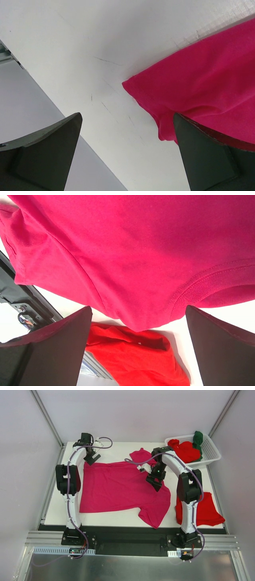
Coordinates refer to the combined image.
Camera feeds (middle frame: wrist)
Q: Check whether pixel (134, 235) lies at a greater depth than pixel (152, 327).
[A] No
[B] Yes
A: A
Q: What distance is there between pixel (14, 358) and pixel (125, 226)?
[A] 0.073 m
[B] 0.272 m
[C] 0.522 m
[D] 0.141 m
A: D
Q: Pixel (131, 206): less than 0.33 m from camera?
[A] No
[B] Yes
A: B
Q: Give the depth of pixel (224, 214) relative to the camera.
[A] 0.242 m
[B] 0.858 m
[C] 0.129 m
[D] 0.456 m
A: C
Q: When you look at this photo, can you tell me which of the two, the collar at (215, 282) or pixel (14, 358), is positioned farther away from the camera that took it?
[A] pixel (14, 358)
[B] the collar at (215, 282)
A: B
Q: Given pixel (125, 226) and pixel (159, 291), return the one closer to the camera.
[A] pixel (159, 291)
[B] pixel (125, 226)
A: B
Q: How far would I have to move to get from the collar at (215, 282) to pixel (152, 327) in a straight line?
[A] 0.102 m
[B] 0.048 m
A: A
